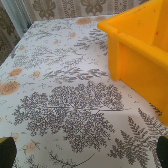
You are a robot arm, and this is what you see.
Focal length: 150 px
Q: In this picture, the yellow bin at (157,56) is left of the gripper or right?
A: right
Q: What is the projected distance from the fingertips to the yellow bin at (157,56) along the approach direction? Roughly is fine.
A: 2 in
